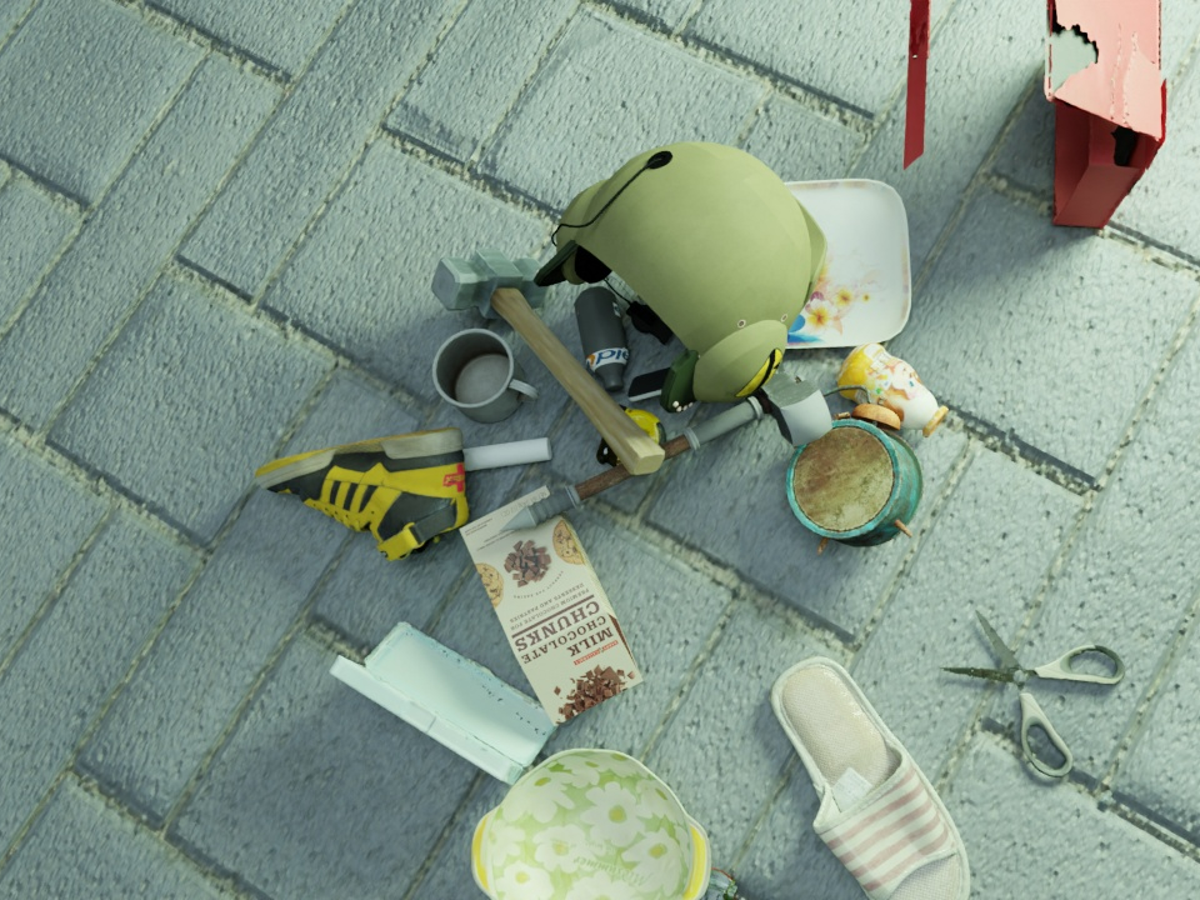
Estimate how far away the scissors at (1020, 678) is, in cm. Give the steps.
Opposite edges: (975, 612), (1108, 685)
Actual size parallel to the image plane ≈ 14.1 cm
Apparent size = √((1108 - 975)² + (685 - 612)²) = 152 px
Focal length ≈ 1150 px
Distance = focal length · actual size / apparent size = 1150 · 14.1 / 152 = 106.7 cm
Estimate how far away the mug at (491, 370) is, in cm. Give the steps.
Opposite edges: (452, 334), (504, 420)
Actual size parallel to the image plane ≈ 10.3 cm
Apparent size = √((504 - 452)² + (420 - 334)²) = 100 px
Distance = focal length · actual size / apparent size = 1150 · 10.3 / 100 = 118.5 cm
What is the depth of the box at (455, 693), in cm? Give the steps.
Opposite edges: (338, 657), (523, 772)
Actual size parallel to the image plane ≈ 20.7 cm
Apparent size = √((523 - 338)² + (772 - 657)²) = 218 px
Distance = focal length · actual size / apparent size = 1150 · 20.7 / 218 = 109.2 cm
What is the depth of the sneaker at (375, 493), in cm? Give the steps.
Opposite edges: (258, 484), (463, 442)
Actual size parallel to the image plane ≈ 21.1 cm
Apparent size = √((463 - 258)² + (484 - 442)²) = 209 px
Distance = focal length · actual size / apparent size = 1150 · 21.1 / 209 = 116.1 cm
